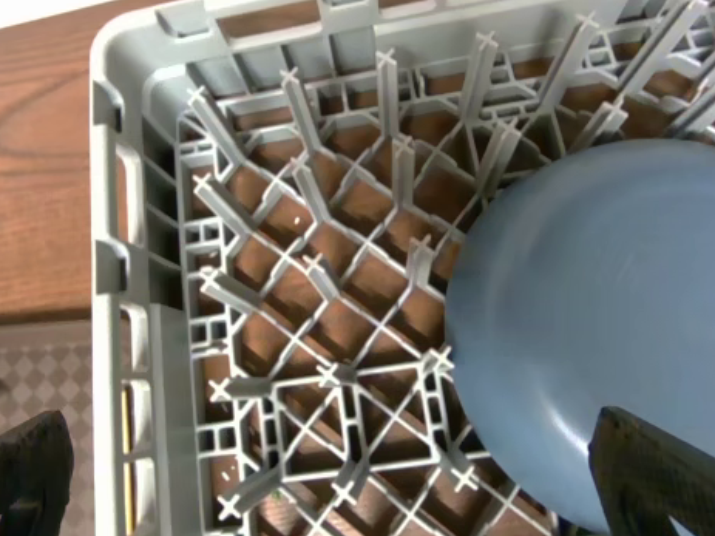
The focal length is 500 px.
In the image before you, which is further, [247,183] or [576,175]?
[247,183]

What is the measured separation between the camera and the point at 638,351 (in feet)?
0.705

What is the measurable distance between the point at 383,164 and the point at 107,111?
173mm

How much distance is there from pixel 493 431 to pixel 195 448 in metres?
0.177

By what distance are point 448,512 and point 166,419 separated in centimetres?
17.1

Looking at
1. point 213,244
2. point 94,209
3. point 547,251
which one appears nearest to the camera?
point 547,251

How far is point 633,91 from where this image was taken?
1.079 ft

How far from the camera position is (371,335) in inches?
12.35

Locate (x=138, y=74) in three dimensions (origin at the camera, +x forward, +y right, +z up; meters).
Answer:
(0.305, -0.137, 0.120)

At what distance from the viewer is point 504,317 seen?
0.755ft

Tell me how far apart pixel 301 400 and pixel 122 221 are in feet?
0.509

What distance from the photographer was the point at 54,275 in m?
0.352

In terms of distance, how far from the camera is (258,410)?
308mm

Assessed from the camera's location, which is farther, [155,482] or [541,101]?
[541,101]

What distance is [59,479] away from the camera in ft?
0.270

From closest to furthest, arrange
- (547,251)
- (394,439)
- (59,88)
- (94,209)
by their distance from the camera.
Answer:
1. (547,251)
2. (94,209)
3. (394,439)
4. (59,88)

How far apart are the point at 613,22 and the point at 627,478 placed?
0.339 m

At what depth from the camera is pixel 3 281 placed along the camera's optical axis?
0.355 meters

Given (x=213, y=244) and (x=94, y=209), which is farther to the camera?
(x=213, y=244)

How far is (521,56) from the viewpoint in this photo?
35.1 centimetres

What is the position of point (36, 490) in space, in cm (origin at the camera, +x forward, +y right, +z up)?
(7.6, -5.1, -3.5)

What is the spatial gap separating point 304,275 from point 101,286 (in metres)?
0.128

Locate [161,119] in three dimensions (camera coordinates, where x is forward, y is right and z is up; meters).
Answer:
(0.335, -0.134, 0.101)
